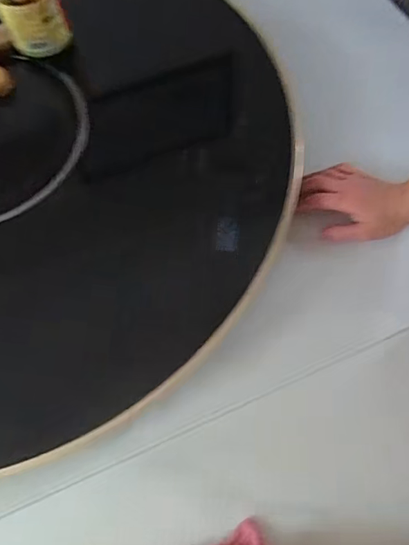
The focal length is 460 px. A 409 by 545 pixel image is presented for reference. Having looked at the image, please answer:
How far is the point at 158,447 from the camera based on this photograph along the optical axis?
48.8cm

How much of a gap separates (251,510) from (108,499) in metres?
0.14

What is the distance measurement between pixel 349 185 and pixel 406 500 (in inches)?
13.88

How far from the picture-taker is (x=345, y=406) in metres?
0.50

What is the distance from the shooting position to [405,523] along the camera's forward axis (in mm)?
444

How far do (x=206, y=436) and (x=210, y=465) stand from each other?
0.03 meters

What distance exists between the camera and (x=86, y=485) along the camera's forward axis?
1.570ft

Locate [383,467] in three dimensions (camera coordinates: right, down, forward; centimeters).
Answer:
(18.4, 19.9, 46.7)

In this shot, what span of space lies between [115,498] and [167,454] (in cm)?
6.5

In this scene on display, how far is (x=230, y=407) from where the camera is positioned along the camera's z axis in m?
0.50

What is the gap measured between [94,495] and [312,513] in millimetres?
219

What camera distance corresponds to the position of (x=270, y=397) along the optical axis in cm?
50.7

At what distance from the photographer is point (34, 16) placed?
0.57 m

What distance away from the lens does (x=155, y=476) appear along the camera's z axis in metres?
0.48

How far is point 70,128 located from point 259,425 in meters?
0.49

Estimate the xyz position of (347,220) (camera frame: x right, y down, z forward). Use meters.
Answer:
(0.177, -0.065, 0.557)

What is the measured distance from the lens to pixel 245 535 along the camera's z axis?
0.45 metres

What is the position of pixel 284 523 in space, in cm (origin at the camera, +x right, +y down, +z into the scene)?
(8.0, 24.8, 45.8)
